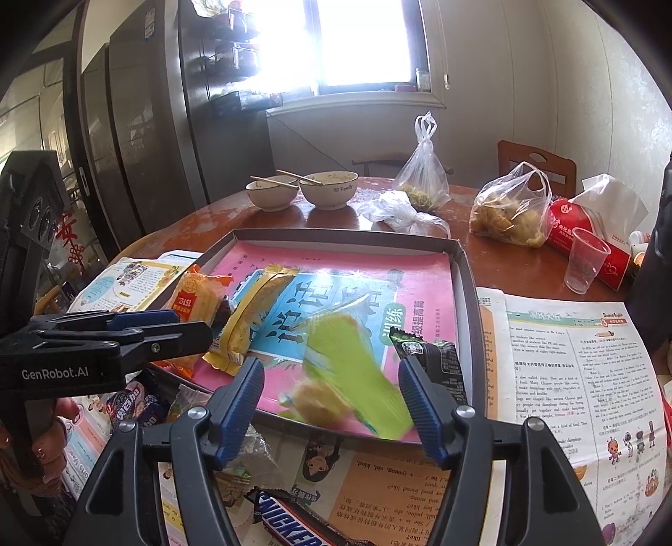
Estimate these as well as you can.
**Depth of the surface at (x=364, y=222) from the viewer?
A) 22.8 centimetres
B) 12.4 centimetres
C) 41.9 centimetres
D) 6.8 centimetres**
C)

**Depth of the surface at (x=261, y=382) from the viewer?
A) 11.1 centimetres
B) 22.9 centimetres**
A)

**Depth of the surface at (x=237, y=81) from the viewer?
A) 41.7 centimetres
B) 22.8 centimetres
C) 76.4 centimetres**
C)

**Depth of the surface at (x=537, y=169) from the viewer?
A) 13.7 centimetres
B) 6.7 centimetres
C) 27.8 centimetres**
C)

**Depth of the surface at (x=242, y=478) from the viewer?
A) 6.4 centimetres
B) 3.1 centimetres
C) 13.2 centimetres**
C)

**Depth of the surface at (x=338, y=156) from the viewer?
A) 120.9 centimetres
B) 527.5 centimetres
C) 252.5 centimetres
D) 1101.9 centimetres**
A)

